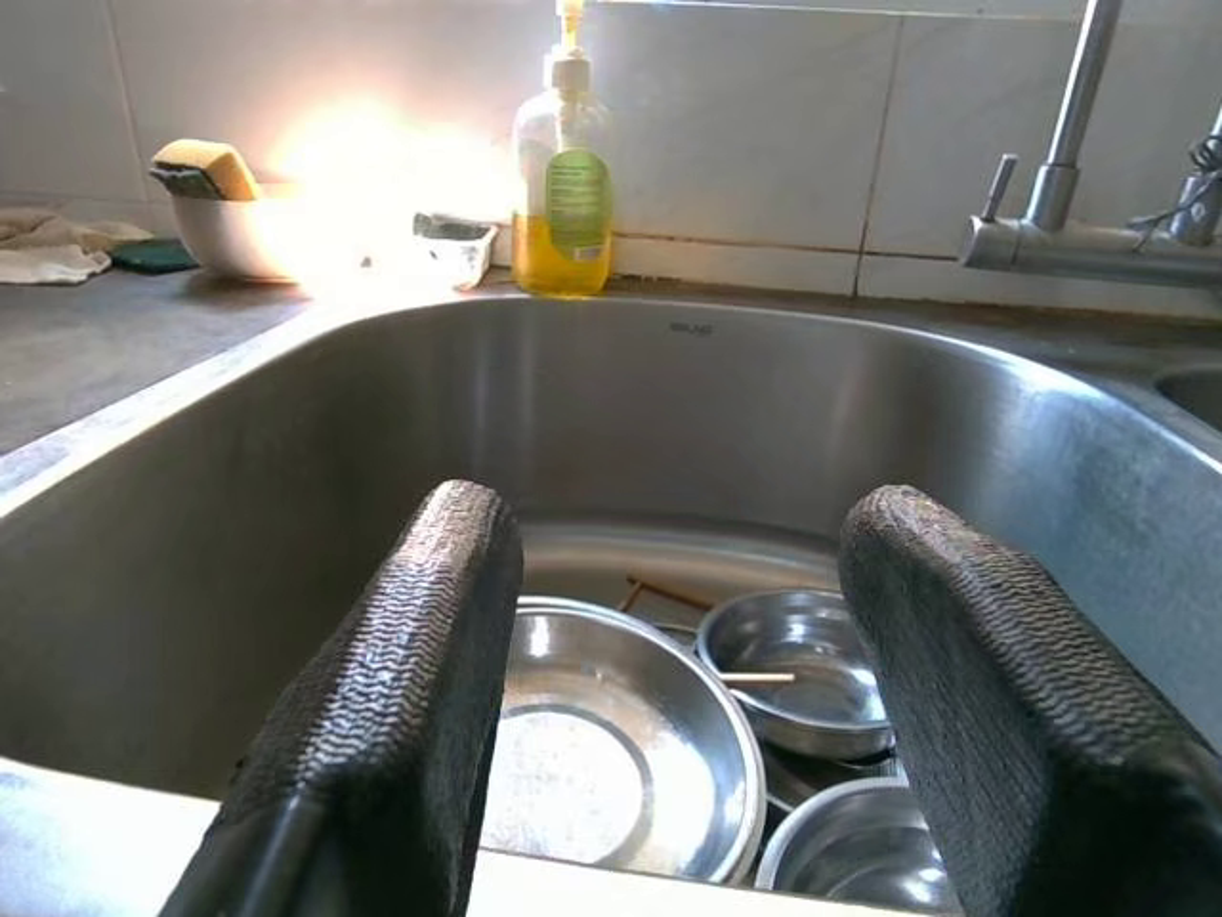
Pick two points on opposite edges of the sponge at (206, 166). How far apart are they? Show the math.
Real size ~ 3.6 cm
Edge pixels: (205, 198), (208, 143)
Size in pixels = sqrt((208 - 205)**2 + (198 - 143)**2) = 55 px
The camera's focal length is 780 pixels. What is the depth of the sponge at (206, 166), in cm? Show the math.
Depth = focal length * real size / size in pixels = 780 * 3.6 / 55 = 51.1 cm
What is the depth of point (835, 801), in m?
0.335
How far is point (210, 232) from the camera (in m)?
0.508
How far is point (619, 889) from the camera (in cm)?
12.3
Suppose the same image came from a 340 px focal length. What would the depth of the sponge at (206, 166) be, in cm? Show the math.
Depth = focal length * real size / size in pixels = 340 * 3.6 / 55 = 22.3 cm
